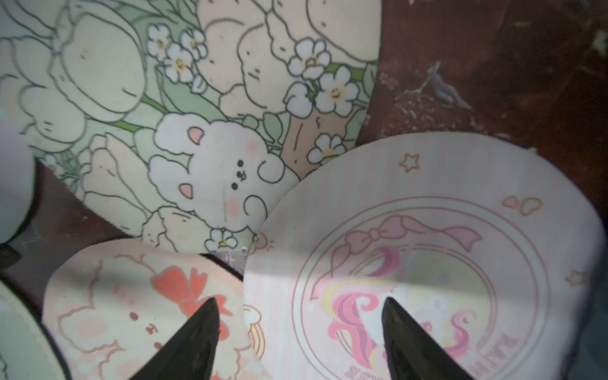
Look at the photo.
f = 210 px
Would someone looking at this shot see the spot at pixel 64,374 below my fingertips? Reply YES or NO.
YES.

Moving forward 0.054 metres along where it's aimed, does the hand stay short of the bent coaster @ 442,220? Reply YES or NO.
NO

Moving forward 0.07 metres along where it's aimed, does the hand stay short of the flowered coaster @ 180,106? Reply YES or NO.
NO

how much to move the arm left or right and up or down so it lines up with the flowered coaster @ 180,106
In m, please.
It needs 0.056 metres to the left and 0.075 metres up.

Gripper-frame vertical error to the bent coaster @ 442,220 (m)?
For the arm to point straight at the bent coaster @ 442,220, its up/down shift in the gripper's frame is 0.029 metres up.

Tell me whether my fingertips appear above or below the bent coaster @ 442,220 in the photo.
The fingertips appear below the bent coaster @ 442,220 in the photo.

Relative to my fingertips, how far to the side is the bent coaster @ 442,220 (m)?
That's 0.067 metres to the right.

